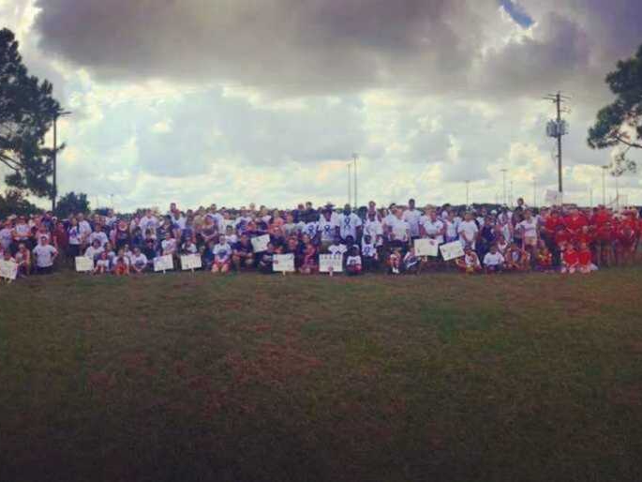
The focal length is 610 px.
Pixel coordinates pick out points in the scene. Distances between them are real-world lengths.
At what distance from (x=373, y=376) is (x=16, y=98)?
1410 inches

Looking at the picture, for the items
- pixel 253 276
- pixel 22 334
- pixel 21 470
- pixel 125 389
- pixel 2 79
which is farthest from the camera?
pixel 2 79

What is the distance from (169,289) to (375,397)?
27.6 feet

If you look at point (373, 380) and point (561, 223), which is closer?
point (373, 380)

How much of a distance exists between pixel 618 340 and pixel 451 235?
816cm

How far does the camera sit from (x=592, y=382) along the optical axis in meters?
12.5

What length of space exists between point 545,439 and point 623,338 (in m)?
4.49

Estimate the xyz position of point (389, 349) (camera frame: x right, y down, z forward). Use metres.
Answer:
(1.52, 2.42, 13.80)

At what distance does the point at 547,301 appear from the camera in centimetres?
1670

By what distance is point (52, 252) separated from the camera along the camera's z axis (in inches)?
825

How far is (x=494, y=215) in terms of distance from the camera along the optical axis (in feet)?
74.3

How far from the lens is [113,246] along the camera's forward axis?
21948 millimetres

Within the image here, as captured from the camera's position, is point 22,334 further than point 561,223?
No

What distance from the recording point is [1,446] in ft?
34.4

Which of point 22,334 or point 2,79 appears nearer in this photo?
point 22,334

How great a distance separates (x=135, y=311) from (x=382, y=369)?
6997mm

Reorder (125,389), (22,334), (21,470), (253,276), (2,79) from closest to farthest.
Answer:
(21,470) → (125,389) → (22,334) → (253,276) → (2,79)

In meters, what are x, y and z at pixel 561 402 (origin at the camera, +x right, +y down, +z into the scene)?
(4.55, 3.06, 11.86)

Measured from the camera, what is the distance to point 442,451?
34.8 ft

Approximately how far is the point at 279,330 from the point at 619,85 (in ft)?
127

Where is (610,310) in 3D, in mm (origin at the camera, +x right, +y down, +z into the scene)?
(7310, 1768, 15907)

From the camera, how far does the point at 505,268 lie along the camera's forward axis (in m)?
20.8

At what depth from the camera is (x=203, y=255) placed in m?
22.1
